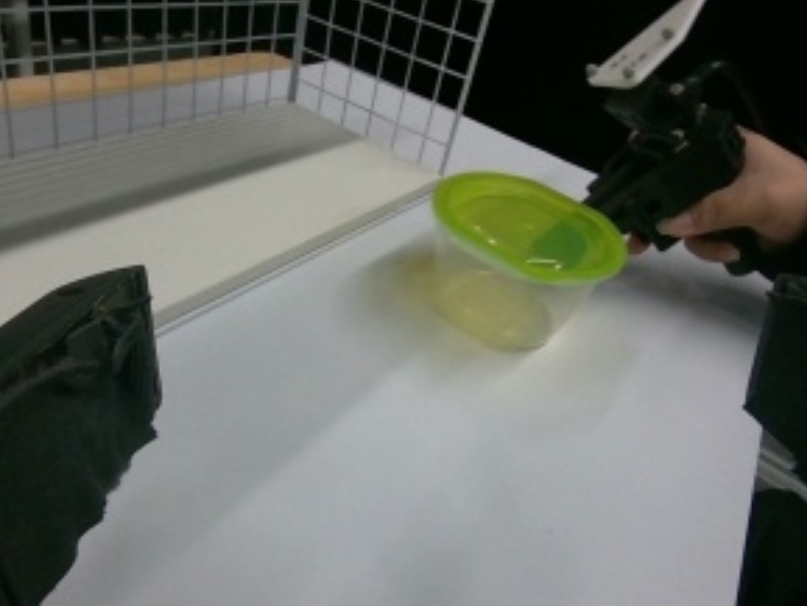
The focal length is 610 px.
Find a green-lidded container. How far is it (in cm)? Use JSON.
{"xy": [526, 266], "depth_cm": 29.2}
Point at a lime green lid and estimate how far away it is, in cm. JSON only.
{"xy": [512, 222], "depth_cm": 36.7}
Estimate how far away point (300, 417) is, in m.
0.254
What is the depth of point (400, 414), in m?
0.268
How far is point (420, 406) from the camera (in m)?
0.275
